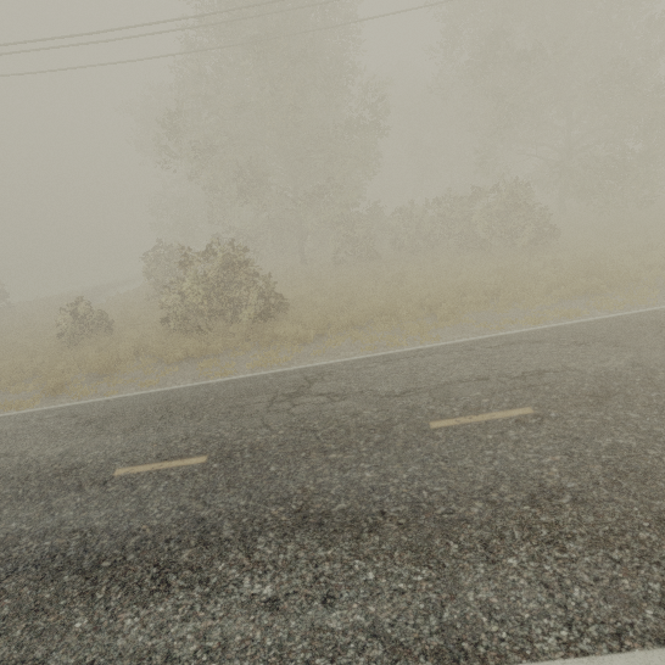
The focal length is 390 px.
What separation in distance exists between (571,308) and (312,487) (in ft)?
30.2

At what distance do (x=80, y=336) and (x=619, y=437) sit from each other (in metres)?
18.5

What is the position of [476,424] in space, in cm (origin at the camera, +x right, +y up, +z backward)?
(245, -155, -686)

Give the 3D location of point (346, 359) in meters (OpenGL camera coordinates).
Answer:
(0.35, -0.70, -10.47)

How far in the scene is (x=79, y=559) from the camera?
551 centimetres

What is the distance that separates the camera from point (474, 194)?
18.4 meters

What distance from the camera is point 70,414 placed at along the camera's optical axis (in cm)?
1003

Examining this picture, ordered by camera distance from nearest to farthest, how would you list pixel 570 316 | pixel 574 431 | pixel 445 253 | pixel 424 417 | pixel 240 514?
pixel 240 514 → pixel 574 431 → pixel 424 417 → pixel 570 316 → pixel 445 253

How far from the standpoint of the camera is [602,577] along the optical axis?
4316 millimetres

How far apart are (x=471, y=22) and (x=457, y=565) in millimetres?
28872

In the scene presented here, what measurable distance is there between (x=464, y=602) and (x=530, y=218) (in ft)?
55.5

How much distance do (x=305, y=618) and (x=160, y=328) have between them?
13691 mm

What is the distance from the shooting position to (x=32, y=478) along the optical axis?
749 cm

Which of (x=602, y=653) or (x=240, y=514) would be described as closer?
(x=602, y=653)

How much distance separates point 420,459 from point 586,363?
14.4ft

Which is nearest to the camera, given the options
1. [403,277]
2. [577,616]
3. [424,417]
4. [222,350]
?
[577,616]

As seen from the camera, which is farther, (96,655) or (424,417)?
(424,417)

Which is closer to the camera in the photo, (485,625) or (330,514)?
(485,625)

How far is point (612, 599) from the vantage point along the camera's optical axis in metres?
4.12

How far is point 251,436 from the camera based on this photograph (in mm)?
7613

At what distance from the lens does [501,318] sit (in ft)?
38.7

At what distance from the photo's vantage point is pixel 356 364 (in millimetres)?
10027
